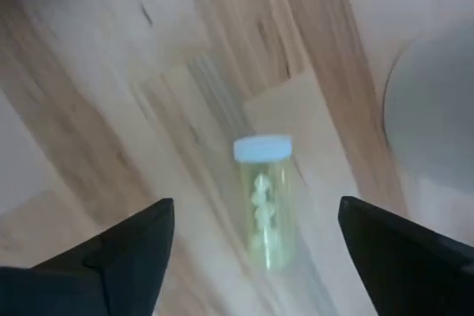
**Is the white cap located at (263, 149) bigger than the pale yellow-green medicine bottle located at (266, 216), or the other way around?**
The pale yellow-green medicine bottle is the larger one.

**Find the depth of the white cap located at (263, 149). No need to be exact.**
That's 14 cm.

